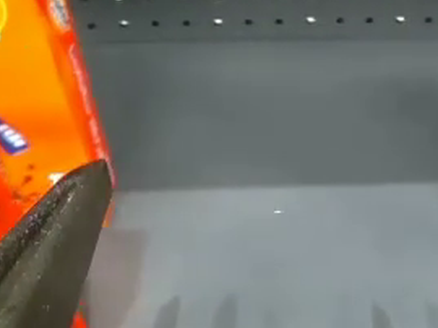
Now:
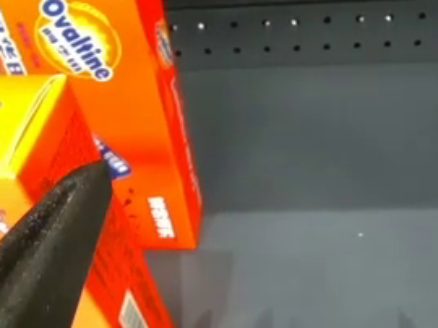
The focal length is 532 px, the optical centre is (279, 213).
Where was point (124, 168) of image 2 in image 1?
[21, 142]
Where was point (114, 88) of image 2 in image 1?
[1, 53]
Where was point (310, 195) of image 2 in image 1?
[227, 173]
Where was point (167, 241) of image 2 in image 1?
hidden
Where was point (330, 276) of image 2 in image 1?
[245, 255]
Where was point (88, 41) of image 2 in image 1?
out of view
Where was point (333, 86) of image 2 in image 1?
[254, 63]
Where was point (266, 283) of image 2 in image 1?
[179, 263]
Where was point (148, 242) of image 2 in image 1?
hidden
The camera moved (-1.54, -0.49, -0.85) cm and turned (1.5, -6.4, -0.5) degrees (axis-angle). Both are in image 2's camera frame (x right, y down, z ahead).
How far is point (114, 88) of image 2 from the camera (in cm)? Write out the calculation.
Match in image 1: (1, 53)
Lens distortion: too large to triangulate
Depth by eye ≈ 24.8 cm
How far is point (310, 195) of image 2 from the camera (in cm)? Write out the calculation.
Match in image 1: (227, 173)
Lens distortion: small
Corrected for the turn = (227, 173) rotated by (-1.5, 6.4, 0.5) degrees = (287, 187)
Parallax in x = 287 - 310 = -23 px
Pixels from centre = 287 - 279 = 8 px
Depth = (focal length * move right - pixels from centre * move ahead) / parallax = (532 * (-1.54) - 8 * (-0.85)) / (-23) = (-819.28 - (-6.8)) / (-23) = -812.48 / (-23) = 35.3 cm
